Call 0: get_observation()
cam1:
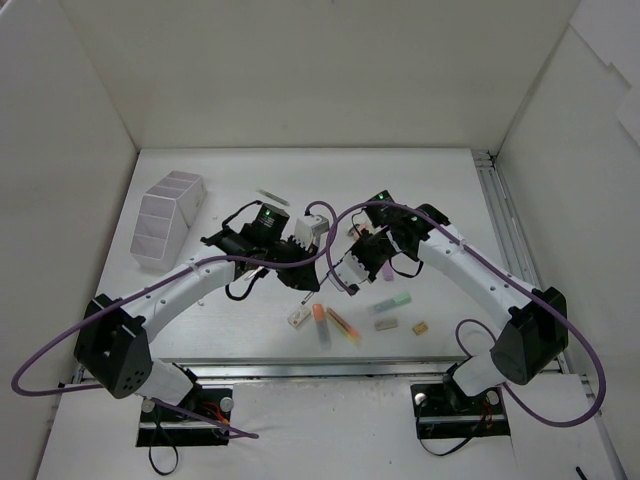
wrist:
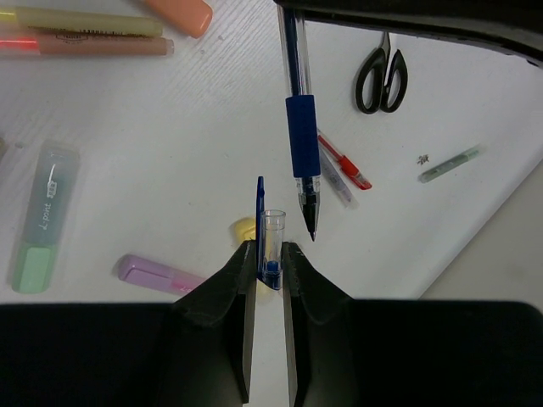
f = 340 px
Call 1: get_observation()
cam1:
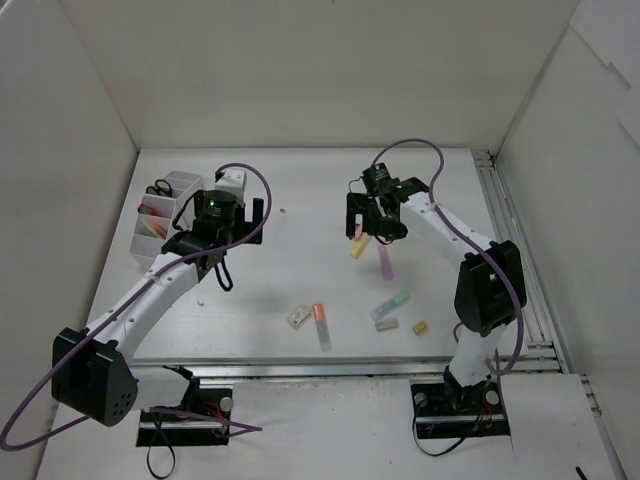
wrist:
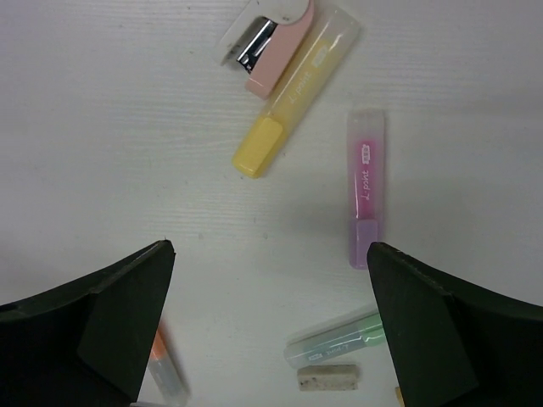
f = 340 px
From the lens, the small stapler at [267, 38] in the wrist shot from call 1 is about 187 millimeters away.
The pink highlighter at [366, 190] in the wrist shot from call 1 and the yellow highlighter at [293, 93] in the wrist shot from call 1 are 80 millimeters apart.
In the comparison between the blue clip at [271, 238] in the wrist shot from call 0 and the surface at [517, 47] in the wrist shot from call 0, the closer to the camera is the surface at [517, 47] in the wrist shot from call 0.
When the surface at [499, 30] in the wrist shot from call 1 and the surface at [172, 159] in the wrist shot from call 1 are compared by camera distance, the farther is the surface at [172, 159] in the wrist shot from call 1.
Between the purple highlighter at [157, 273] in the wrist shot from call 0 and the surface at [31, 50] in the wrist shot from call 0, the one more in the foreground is the surface at [31, 50] in the wrist shot from call 0.
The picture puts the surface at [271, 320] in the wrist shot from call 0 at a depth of 424 millimeters.
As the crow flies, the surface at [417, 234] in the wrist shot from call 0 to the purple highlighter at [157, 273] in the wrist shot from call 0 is 378 millimeters.
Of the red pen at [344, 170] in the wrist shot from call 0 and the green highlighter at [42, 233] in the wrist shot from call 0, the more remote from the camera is the red pen.
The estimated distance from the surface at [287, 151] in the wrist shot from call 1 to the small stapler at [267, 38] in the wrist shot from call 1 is 74 millimeters.
